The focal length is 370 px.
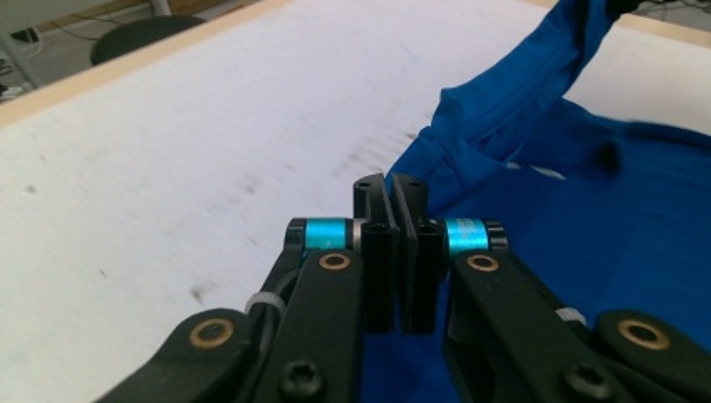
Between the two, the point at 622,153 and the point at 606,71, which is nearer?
the point at 622,153

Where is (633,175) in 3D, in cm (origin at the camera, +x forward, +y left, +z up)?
(24.2, -18.6, 1.7)

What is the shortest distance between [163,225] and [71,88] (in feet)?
0.691

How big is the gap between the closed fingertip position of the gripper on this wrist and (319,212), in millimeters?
120

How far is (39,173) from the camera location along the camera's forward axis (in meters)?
0.254

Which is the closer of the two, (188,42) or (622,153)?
(622,153)

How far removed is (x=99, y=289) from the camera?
19.5 cm

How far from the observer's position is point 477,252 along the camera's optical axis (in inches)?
3.02

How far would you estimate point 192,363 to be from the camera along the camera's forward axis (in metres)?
0.052

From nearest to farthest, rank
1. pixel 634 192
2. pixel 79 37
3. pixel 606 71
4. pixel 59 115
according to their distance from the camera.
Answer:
pixel 634 192 < pixel 59 115 < pixel 606 71 < pixel 79 37

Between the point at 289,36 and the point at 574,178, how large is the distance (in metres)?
0.309

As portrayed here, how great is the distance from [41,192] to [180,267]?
5.02 inches

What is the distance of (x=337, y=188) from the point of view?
0.242 meters

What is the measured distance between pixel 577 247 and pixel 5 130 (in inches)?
16.60

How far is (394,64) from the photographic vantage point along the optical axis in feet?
1.147

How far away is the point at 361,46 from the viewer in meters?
0.374

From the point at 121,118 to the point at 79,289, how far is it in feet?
0.523

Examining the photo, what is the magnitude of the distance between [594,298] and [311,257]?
17.8 centimetres

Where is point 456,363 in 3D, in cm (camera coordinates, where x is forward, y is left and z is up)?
(7.5, -2.1, -3.3)

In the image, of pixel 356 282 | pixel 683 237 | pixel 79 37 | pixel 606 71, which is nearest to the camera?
pixel 356 282

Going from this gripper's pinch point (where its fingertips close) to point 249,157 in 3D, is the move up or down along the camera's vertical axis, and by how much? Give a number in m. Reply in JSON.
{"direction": "up", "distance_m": 0.040}

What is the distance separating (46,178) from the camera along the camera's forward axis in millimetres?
251

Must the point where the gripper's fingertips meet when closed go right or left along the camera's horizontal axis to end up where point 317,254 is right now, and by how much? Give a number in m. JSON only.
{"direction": "left", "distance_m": 0.017}

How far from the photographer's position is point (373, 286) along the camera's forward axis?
0.279 feet

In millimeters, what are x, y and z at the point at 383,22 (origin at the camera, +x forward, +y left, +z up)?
(412, -31, 203)

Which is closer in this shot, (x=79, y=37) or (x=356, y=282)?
(x=356, y=282)

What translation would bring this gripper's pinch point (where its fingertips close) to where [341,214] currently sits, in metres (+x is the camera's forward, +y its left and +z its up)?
(0.114, 0.019, 0.000)
